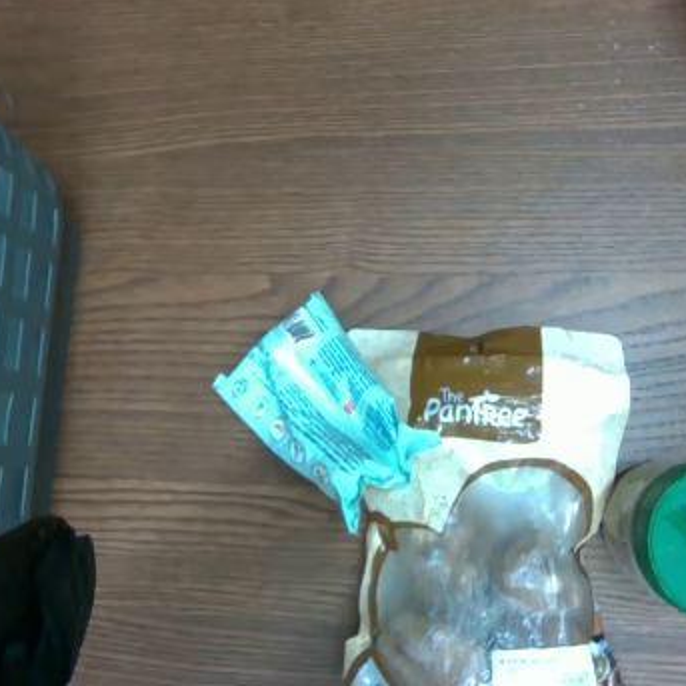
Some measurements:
Suppose something hits the snack pouch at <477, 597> on the side next to the teal packet at <303, 393>. Does the snack pouch move left or right in the image? Right
If the snack pouch switched sides relative to the gripper, would it end up on the camera's right? No
